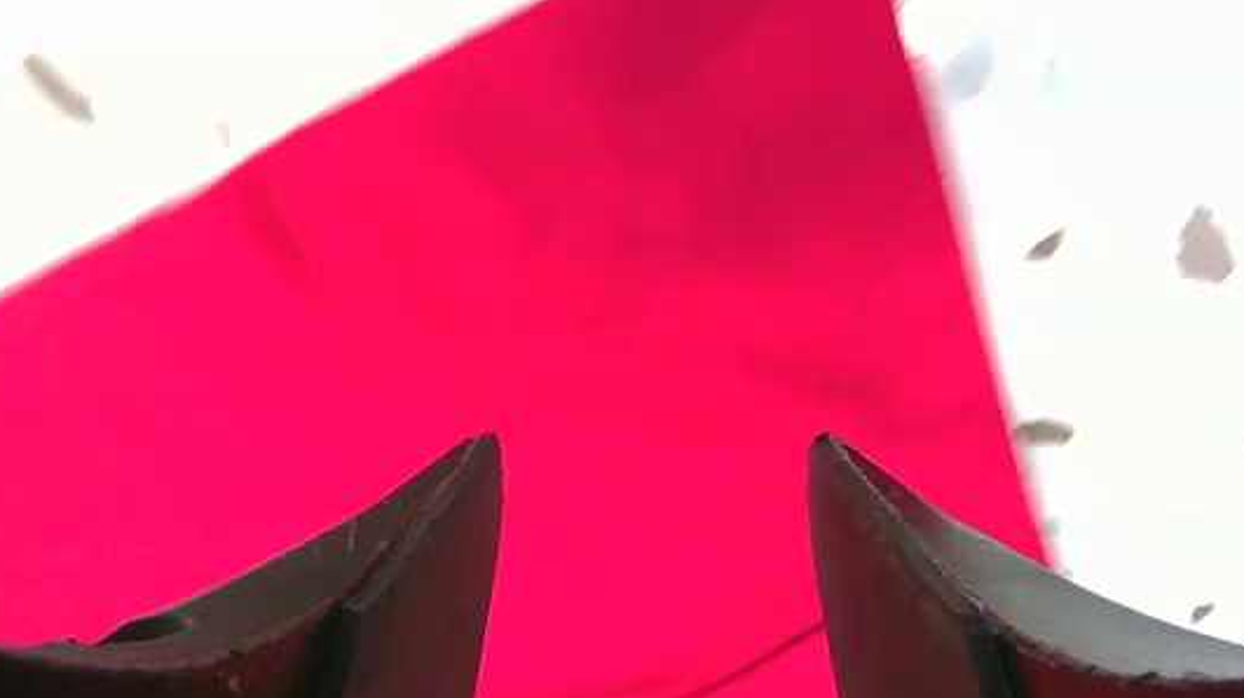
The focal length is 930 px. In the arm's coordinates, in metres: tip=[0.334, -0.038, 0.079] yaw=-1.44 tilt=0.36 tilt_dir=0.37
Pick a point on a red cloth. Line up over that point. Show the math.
Red cloth: at (638, 235)
Where the gripper would land: (682, 277)
Gap right in the image ≈ -0.010 m
Gap up in the image ≈ 0.009 m
Image right, in the arm's axes = (cos(yaw), sin(yaw)) = (cos(-1.44), sin(-1.44)) = (0.130, -0.991)
Image up, in the arm's axes = (-sin(yaw), cos(yaw)) = (0.991, 0.130)
Move = gap right · image right + gap up · image up = -0.010 · (0.130, -0.991) + 0.009 · (0.991, 0.130) = (0.008, 0.011) m
Goal = tip + move = (0.334, -0.038) + (0.008, 0.011) = (0.342, -0.027) m
Distance to move = √(0.008² + 0.011²) = 0.014 m
Lined up to begin with (within 0.02 m)? 0.014 < 0.02, so yes
